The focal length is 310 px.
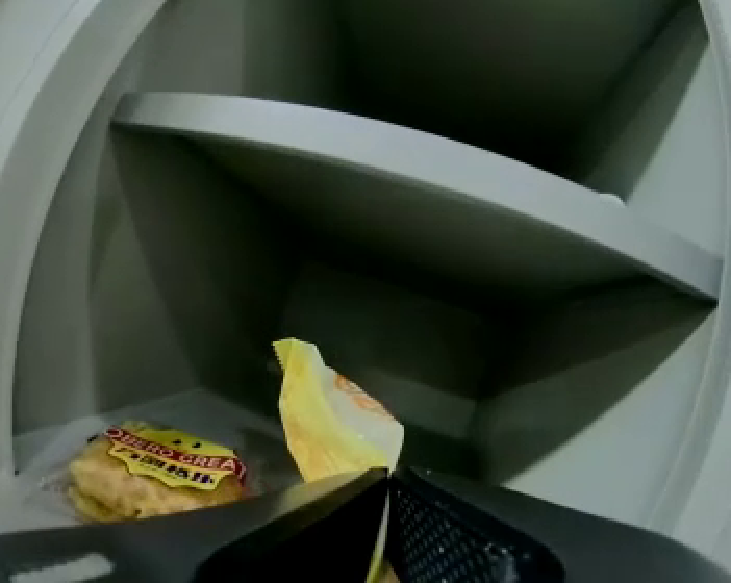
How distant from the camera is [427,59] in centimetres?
32.9

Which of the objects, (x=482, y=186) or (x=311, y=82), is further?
(x=311, y=82)

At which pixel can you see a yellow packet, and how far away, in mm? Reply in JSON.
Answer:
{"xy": [328, 417], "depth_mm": 132}

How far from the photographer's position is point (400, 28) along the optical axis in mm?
295

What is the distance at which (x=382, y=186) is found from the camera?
0.177m

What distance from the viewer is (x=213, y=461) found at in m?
0.147

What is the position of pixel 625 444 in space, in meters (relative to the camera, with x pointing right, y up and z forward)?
(0.132, -0.077, 0.118)

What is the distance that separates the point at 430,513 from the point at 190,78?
0.275m

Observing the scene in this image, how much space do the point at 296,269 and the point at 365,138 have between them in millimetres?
375

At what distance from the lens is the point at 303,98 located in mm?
324

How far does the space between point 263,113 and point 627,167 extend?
0.855 ft

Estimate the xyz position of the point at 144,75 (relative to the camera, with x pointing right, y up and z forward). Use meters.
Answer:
(-0.134, 0.130, 0.153)

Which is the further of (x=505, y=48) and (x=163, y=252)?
(x=505, y=48)

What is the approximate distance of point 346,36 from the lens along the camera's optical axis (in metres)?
0.334

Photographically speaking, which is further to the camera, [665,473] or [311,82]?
[311,82]

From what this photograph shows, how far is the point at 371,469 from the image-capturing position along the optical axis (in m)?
0.104

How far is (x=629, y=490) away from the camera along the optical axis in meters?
0.101

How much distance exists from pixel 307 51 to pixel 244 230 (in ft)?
0.655
